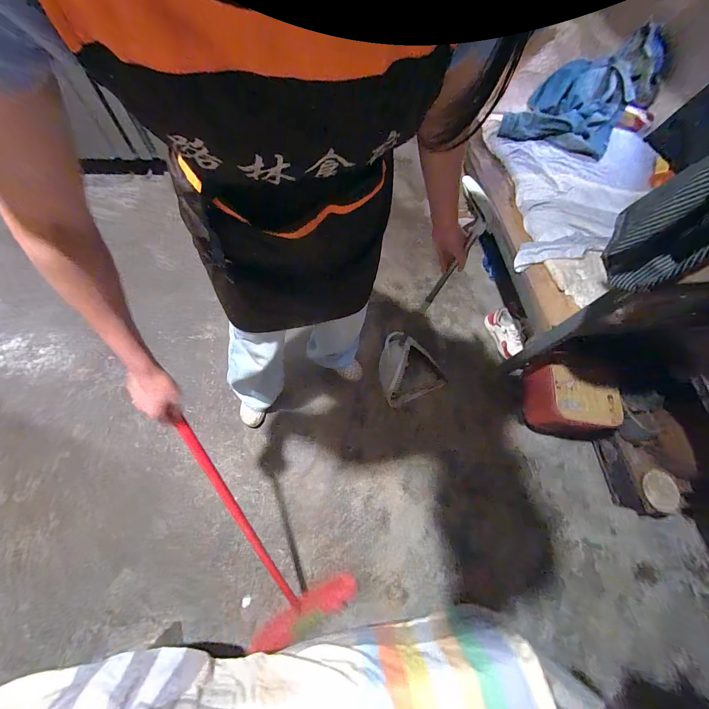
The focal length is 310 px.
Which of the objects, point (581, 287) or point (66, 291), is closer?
point (66, 291)

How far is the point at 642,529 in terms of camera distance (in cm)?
117.2

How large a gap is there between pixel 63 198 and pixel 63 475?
1.239 metres

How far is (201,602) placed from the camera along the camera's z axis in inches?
39.42

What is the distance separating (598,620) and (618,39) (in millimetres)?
2197

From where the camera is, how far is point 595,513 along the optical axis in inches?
46.60

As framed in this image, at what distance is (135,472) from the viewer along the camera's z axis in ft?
3.728

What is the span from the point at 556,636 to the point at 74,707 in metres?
1.298

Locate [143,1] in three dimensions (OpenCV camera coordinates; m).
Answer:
(-0.108, -0.180, 0.159)

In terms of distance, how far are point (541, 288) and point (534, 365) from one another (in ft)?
1.162

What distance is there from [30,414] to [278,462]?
3.099 ft

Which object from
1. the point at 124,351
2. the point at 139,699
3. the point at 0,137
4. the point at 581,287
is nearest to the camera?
the point at 0,137

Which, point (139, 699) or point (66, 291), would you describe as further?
point (139, 699)

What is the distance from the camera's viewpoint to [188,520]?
109.3cm

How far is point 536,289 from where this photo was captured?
1031 mm

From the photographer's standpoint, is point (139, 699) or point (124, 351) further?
point (139, 699)

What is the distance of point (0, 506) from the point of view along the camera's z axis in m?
1.059

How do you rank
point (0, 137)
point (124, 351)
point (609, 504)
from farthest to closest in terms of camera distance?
1. point (609, 504)
2. point (124, 351)
3. point (0, 137)

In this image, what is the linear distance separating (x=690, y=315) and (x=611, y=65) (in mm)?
1091

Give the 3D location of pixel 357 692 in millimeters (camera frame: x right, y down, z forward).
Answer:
(6, 713, 657)

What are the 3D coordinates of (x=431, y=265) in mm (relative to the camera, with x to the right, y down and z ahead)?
(369, -426, 1488)

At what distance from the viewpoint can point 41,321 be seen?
1313mm

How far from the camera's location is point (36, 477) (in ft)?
3.610
